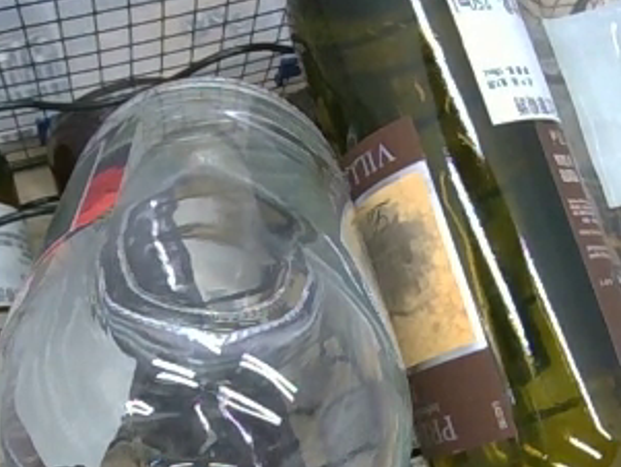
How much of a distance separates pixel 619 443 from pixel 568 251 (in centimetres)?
5.8

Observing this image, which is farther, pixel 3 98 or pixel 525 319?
pixel 3 98

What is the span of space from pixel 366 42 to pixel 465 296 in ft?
0.280

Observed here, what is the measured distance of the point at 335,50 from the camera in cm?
29.3

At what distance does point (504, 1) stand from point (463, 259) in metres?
0.089

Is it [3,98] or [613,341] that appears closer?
[613,341]

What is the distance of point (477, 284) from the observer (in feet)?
0.870

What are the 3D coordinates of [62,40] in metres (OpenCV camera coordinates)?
(-0.093, -0.071, 0.334)

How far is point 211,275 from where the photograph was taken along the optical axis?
6.73 inches

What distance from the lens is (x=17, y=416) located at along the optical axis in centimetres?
16.2

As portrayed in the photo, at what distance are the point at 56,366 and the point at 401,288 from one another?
0.449ft

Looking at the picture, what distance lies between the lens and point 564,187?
0.285 metres

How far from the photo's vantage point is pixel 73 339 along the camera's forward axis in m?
0.163

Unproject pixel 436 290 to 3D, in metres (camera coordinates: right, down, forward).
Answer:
(0.037, 0.018, 0.269)

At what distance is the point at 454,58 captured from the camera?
28.3cm

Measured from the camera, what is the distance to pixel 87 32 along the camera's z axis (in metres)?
0.342

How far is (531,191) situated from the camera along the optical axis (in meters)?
0.276

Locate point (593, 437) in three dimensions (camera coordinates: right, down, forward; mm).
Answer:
(81, 59, 259)

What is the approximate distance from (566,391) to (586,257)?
43mm

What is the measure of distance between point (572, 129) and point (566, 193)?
2.8cm
